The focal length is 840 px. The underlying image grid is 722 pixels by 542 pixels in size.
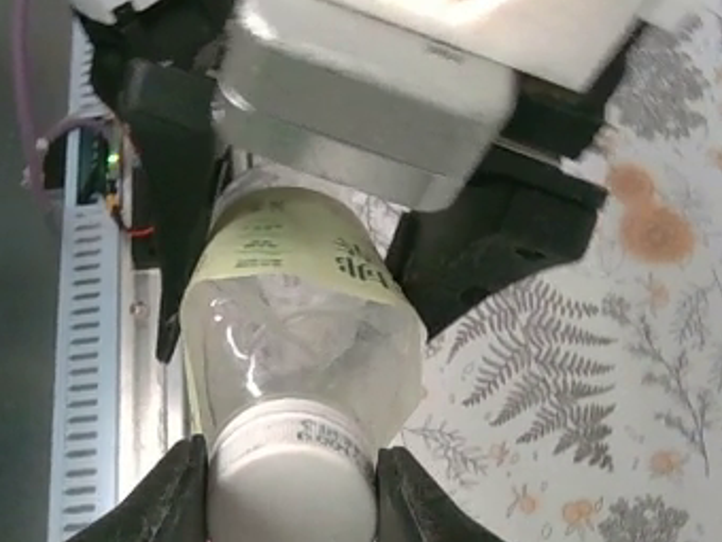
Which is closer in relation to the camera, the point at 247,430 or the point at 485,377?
the point at 247,430

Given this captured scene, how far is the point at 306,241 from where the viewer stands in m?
0.186

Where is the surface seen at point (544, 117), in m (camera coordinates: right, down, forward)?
(0.027, -0.023, 0.131)

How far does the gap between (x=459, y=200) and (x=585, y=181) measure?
1.51 inches

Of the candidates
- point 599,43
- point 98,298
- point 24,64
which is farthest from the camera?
point 24,64

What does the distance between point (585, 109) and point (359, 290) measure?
0.205ft

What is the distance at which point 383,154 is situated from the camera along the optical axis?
0.133 meters

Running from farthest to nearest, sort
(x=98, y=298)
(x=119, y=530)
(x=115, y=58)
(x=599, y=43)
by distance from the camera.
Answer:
(x=98, y=298) → (x=115, y=58) → (x=599, y=43) → (x=119, y=530)

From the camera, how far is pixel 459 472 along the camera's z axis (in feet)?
1.545

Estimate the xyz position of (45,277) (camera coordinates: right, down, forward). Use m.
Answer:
(-0.211, 0.004, 0.548)

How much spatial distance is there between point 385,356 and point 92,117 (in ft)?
1.641

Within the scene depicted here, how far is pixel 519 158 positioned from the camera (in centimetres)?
18.6

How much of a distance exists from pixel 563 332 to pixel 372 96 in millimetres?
416

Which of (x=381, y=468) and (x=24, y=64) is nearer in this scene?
(x=381, y=468)

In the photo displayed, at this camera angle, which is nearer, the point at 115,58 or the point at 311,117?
the point at 311,117

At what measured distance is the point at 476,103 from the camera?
125 millimetres

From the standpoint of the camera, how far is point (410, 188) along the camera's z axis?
13.7 cm

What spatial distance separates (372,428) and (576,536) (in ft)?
1.065

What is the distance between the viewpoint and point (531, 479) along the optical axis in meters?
0.469

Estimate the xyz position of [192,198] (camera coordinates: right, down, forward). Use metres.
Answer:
(-0.042, -0.018, 0.209)

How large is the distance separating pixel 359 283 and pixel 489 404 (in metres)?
0.333

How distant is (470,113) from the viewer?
12.5 cm

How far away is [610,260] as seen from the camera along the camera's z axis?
1.780ft
